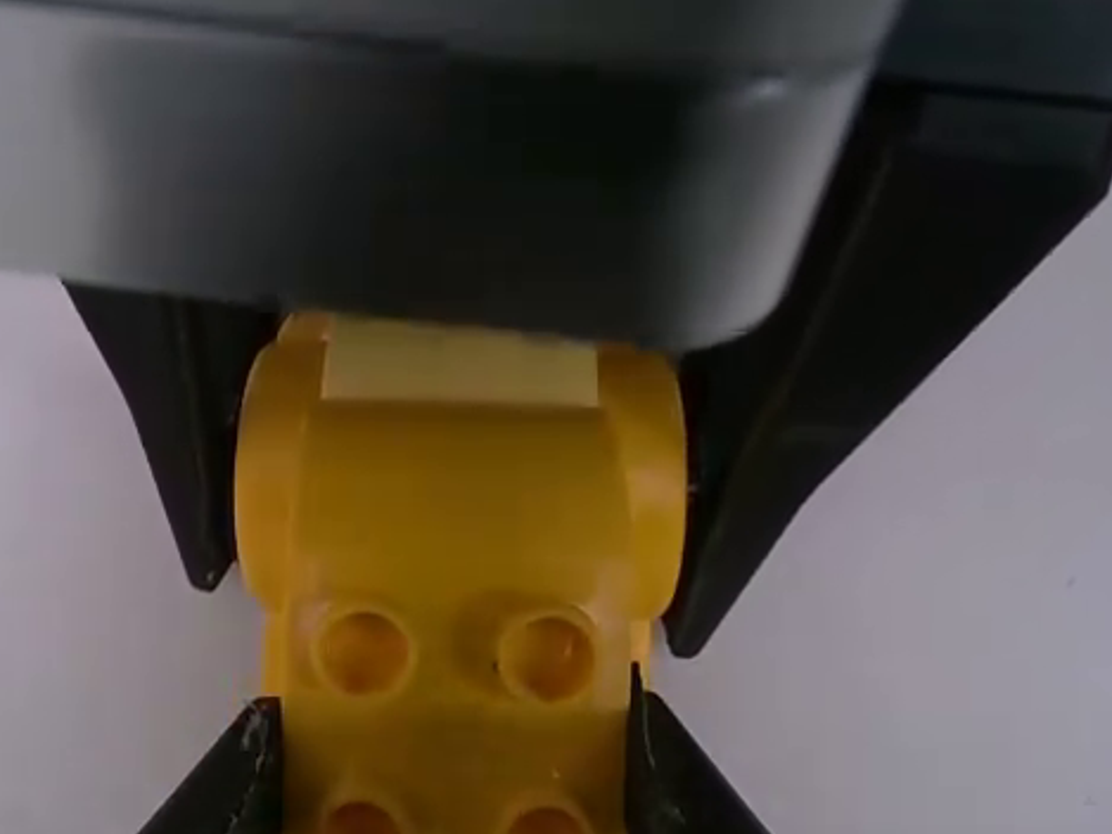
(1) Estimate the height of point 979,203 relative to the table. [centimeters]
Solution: about 6cm
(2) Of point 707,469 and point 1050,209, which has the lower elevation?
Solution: point 707,469
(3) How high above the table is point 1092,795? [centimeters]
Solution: about 0cm
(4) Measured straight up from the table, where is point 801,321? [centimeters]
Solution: about 5cm
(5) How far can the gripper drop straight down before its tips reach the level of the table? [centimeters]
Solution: about 5cm
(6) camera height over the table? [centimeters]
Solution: about 14cm
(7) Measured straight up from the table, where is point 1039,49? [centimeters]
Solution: about 7cm
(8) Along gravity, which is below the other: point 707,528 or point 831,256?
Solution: point 707,528
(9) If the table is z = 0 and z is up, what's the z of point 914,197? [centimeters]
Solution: about 6cm
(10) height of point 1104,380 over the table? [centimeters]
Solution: about 0cm
